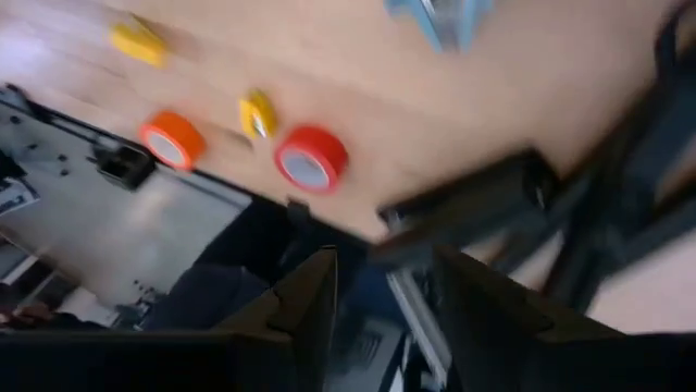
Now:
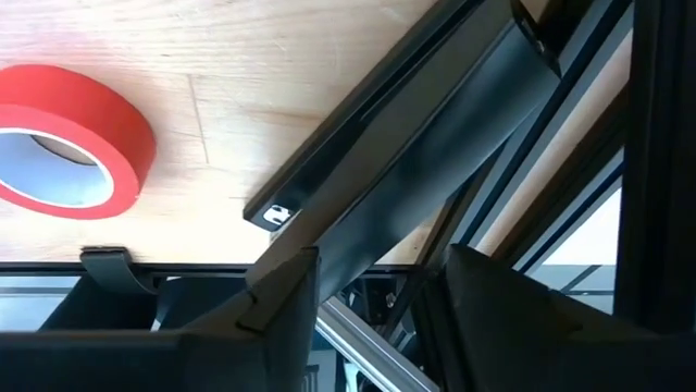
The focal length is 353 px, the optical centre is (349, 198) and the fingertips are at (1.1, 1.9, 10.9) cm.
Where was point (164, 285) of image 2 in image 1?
[319, 233]
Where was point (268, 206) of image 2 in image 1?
[390, 211]
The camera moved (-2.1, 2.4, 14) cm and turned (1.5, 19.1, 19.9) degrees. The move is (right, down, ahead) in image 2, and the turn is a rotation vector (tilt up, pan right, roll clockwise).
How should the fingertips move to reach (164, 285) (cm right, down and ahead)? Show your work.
Match in image 1: (319, 233)
Lens distortion: small
Without the rotation = (319, 233) rotated by (-1.5, -19.1, -19.9) degrees = (212, 276)
Disparity in x = 212 − 164 = 48 px
Pixels from centre = 212 − 349 = -137 px
Depth = (focal length × move right − pixels from centre × move ahead) ÷ disparity = (353 × (-2.1) − (-137) × 14) ÷ 48 = (-741.3 − (-1918)) ÷ 48 = 1176.7 ÷ 48 = 24.5 cm
Right of the camera = (x − centre x) × depth ÷ focal length = (164 − 349) × 24.5 ÷ 353 = -12.8 cm
Down from the camera = (y − centre y) × depth ÷ focal length = (285 − 198) × 24.5 ÷ 353 = 6.0 cm
Offset = (right, down, depth) − fingertips = (-12.8, 6.0, 24.5) − (1.1, 1.9, 10.9) = (-13.9, 4.1, 13.6) cm
If I closed now, would that point be between the fingertips? no
